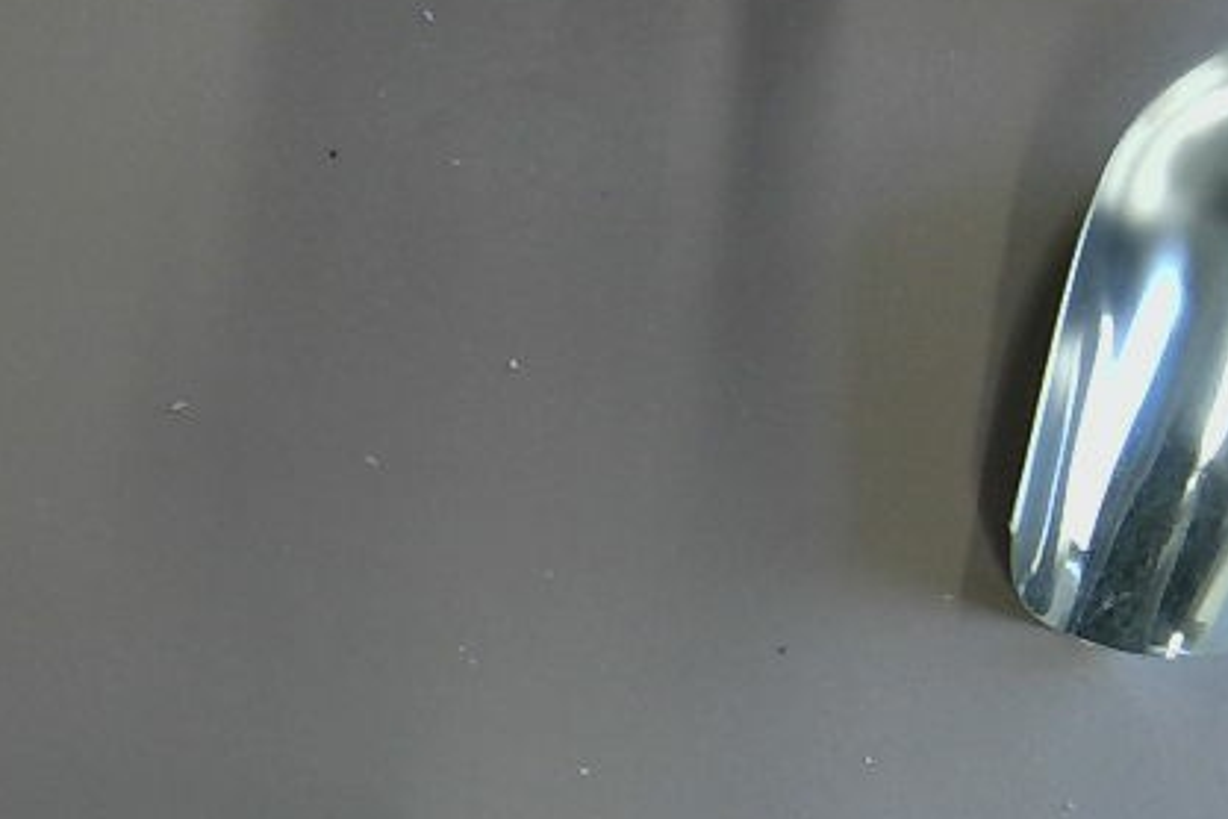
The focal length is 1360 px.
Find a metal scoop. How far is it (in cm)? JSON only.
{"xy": [1197, 484], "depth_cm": 29.3}
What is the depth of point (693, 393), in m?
0.34
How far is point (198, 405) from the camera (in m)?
0.34
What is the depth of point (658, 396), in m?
0.34
